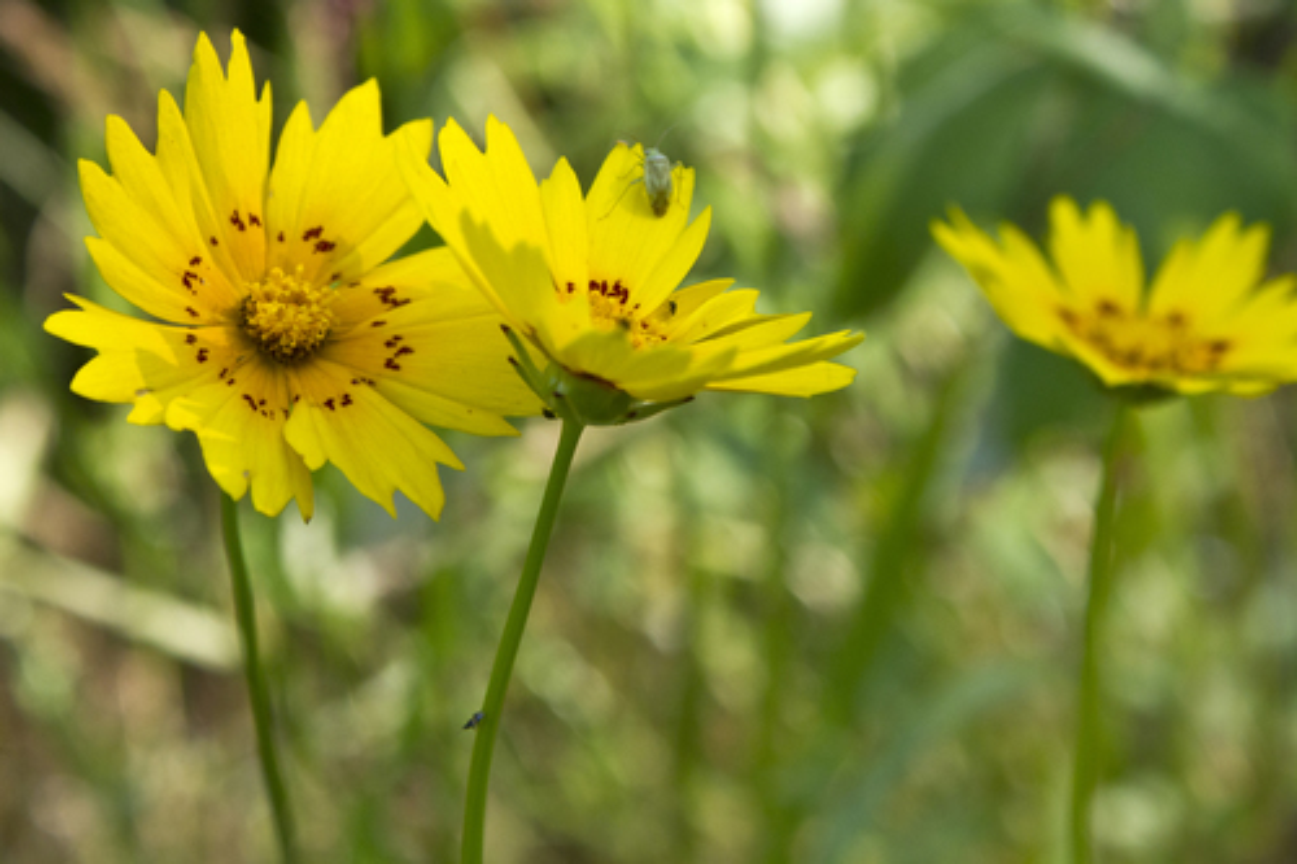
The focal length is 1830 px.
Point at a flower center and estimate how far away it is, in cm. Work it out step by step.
Pixel: (1145, 341)
Endpoints: (1059, 317), (1223, 359)
Size in pixels = √((1223 - 1059)² + (359 - 317)²) = 169 px
True size ≈ 2.0 cm
Depth = focal length × true size / size in pixels = 1830 × 2.0 / 169 = 21.7 cm
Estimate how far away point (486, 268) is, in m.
0.15
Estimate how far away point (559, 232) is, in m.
0.17
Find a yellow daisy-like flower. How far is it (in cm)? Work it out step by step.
Pixel: (286, 297)
Endpoints: (115, 120), (442, 499)
Size in pixels = √((442 - 115)² + (499 - 120)²) = 501 px
True size ≈ 4.7 cm
Depth = focal length × true size / size in pixels = 1830 × 4.7 / 501 = 17.2 cm
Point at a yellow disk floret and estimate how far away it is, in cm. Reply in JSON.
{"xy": [286, 315], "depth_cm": 17.8}
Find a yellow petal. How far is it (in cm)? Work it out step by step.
Pixel: (232, 149)
Endpoints: (206, 35), (250, 278)
Size in pixels = √((250 - 206)² + (278 - 35)²) = 247 px
True size ≈ 2.3 cm
Depth = focal length × true size / size in pixels = 1830 × 2.3 / 247 = 17.0 cm
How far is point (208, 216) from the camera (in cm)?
17.4
